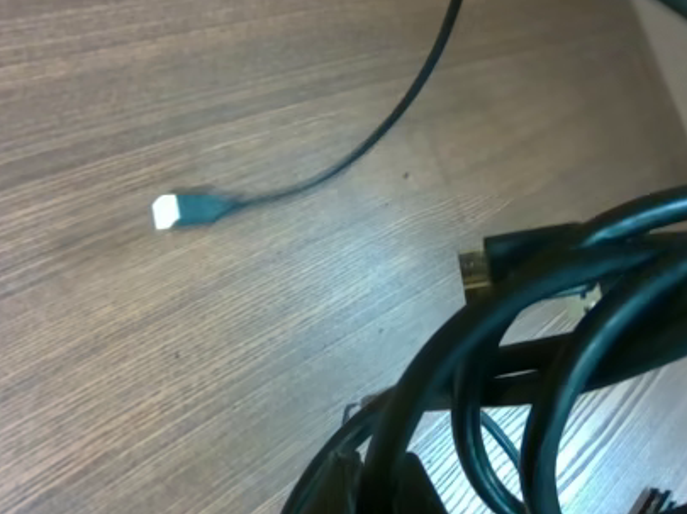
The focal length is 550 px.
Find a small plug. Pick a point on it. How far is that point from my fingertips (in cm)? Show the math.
Where the fingertips would meet: pixel (374, 479), depth ≈ 9.5 cm
Small plug: pixel (184, 209), depth ≈ 35.3 cm
Ahead = object depth - fingertip depth = 35.3 - 9.5 = 25.8 cm
Right of the fingertips ≈ -12.5 cm
Down from the fingertips ≈ -8.2 cm
Straight-line distance = sqrt(ahead^2 + right^2 + down^2) = sqrt(25.8^2 + (-12.5)^2 + (-8.2)^2) = 29.8 cm
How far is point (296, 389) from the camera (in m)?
0.375
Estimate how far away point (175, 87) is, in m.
0.363
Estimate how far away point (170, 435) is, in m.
0.325
